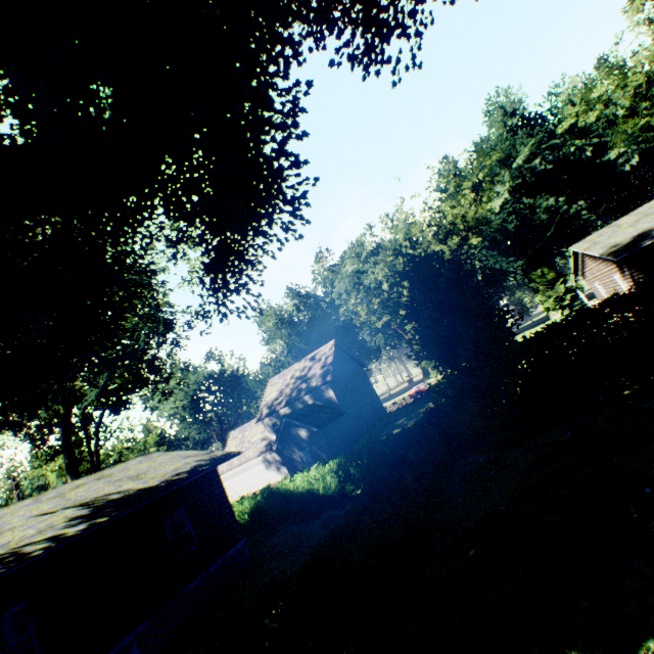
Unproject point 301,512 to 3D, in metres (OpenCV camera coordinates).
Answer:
(-1.41, 10.42, 18.38)

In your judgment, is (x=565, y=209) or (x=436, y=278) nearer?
(x=436, y=278)

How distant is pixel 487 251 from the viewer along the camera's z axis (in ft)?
212

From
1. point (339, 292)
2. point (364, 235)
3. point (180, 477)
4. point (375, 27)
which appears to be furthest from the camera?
point (339, 292)

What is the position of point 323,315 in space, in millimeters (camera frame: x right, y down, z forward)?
(-869, -2855, 79438)

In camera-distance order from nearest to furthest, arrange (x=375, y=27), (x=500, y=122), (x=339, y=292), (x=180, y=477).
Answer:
(x=375, y=27) → (x=180, y=477) → (x=500, y=122) → (x=339, y=292)

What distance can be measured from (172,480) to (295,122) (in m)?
14.7

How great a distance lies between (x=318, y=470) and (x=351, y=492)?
2.65 metres

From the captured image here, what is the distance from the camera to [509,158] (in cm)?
5681

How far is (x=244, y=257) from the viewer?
14.0 meters

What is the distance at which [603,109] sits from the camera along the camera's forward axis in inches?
1324

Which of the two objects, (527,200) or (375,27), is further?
(527,200)

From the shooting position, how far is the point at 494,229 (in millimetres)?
53562

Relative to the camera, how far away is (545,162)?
5016cm

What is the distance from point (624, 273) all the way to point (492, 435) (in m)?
14.4

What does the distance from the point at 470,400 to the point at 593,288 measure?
21.5 meters

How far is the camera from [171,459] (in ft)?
52.5

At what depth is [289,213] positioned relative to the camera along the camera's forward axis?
11.4 m

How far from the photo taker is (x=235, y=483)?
131ft

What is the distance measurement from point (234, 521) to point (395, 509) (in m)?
8.92

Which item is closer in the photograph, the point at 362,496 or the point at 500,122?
the point at 362,496

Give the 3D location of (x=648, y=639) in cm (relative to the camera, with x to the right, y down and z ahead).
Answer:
(382, 371, 389)

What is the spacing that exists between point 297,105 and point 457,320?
10063 millimetres
